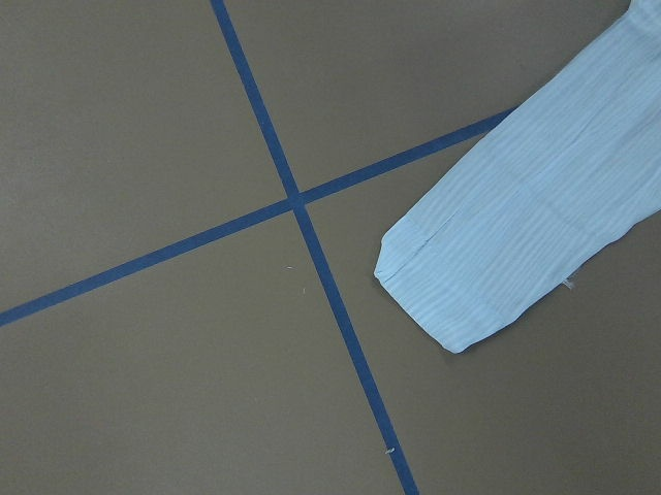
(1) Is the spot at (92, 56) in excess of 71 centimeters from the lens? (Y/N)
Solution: N
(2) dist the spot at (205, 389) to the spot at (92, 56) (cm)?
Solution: Roughly 28.5 centimeters.
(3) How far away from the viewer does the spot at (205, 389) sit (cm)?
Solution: 37.3 centimeters.
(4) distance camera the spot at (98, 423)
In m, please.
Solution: It's roughly 0.375 meters from the lens.
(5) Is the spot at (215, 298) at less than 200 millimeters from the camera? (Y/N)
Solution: N
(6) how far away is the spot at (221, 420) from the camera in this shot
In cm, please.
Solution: The camera is 37.1 centimeters from the spot at (221, 420).
